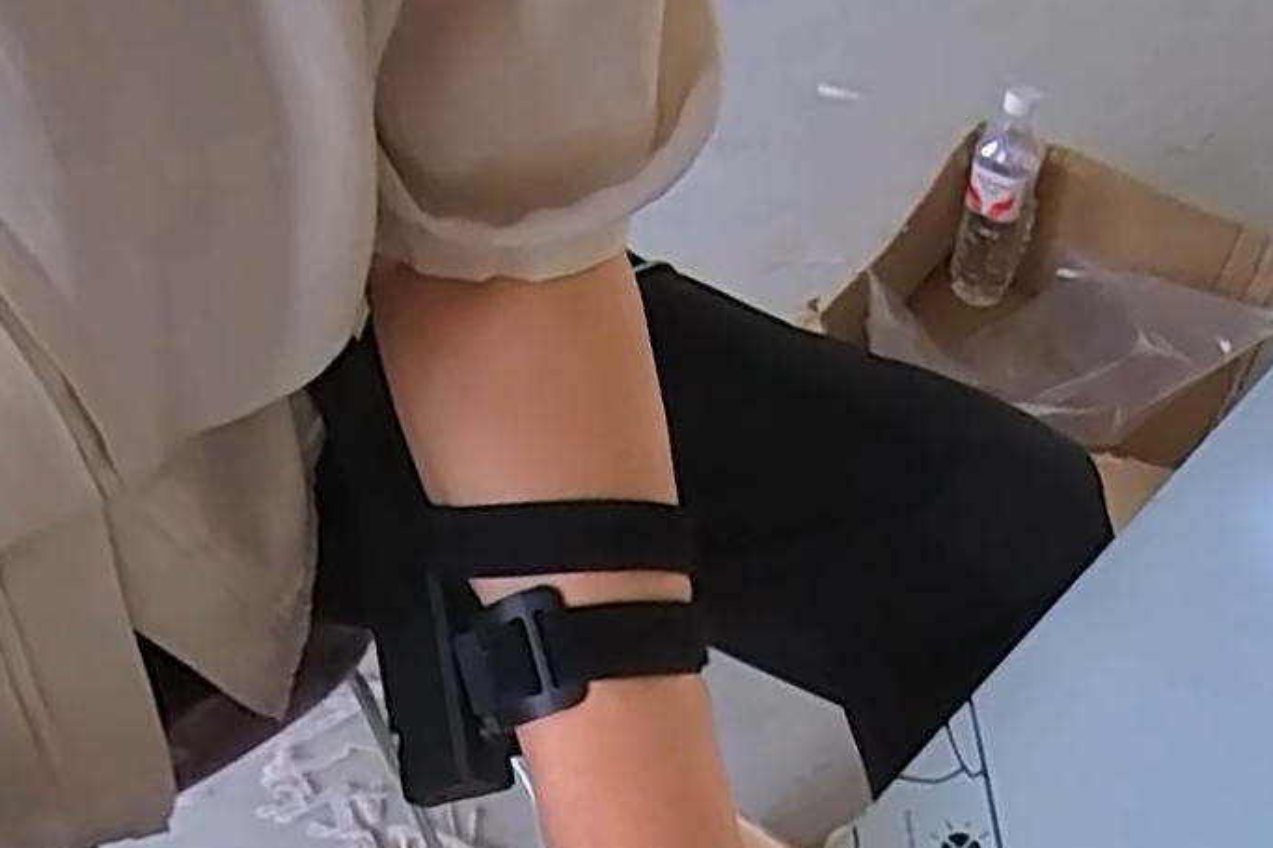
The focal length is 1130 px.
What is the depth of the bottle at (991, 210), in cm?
118.7
